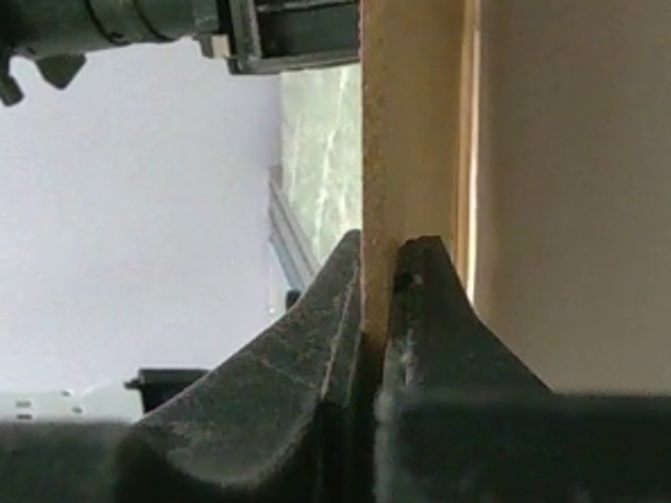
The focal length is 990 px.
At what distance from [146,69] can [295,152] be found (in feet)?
0.468

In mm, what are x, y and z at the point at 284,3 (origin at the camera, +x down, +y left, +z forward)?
(-100, 20, 392)

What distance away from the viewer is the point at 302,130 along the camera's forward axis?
2.504 feet

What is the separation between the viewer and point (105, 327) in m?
0.929

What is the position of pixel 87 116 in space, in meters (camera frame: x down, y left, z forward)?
(-0.112, 0.201, 0.822)

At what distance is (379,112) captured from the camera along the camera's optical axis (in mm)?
117

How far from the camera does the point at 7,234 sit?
85.8 cm

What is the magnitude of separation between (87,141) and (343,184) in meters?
0.277

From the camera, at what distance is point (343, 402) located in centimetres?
8.7

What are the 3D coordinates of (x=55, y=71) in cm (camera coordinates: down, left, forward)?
(-8.3, 12.7, 45.6)

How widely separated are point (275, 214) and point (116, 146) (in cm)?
15.2

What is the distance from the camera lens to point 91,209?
86.7cm

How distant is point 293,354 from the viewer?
3.80 inches

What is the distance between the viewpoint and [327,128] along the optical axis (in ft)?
2.262

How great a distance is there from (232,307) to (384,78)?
84.8 centimetres

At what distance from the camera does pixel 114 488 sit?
3.5 cm
